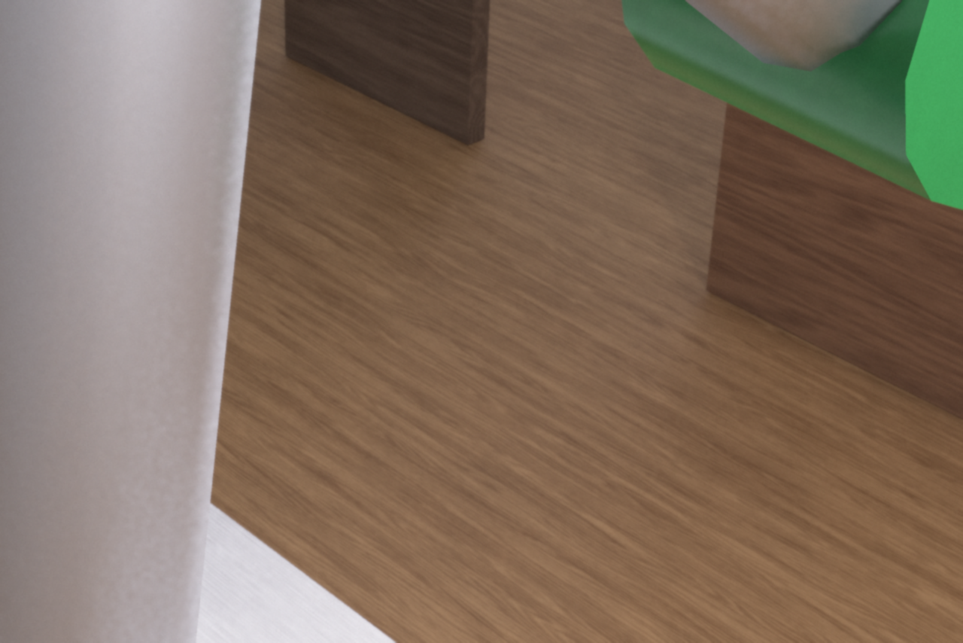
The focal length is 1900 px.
Is the spot at pixel column 405, row 257 nearer than 100 centimetres to the camera or not? True or false?
Answer: False.
Can you tell how far the spot at pixel column 645, row 34 is from the camera?
Answer: 50 centimetres.
how far away is the spot at pixel column 321, row 294 from the camera in this shot
Answer: 249 centimetres.
Which is at less depth: the spot at pixel column 268, row 275 or the spot at pixel column 168, row 363?
Answer: The spot at pixel column 168, row 363.
Could you estimate how far the spot at pixel column 21, row 300 is from the camera?
Answer: 25 centimetres.
How long would a straight line from the spot at pixel column 405, row 257 to the spot at pixel column 21, row 300 be?
Answer: 234 centimetres.
Looking at this photo, what's the depth of the spot at pixel column 248, row 182?
Answer: 277 centimetres.
Based on this photo, what's the distance between the spot at pixel column 168, row 363 and the spot at pixel column 321, row 294?
Answer: 223 centimetres.
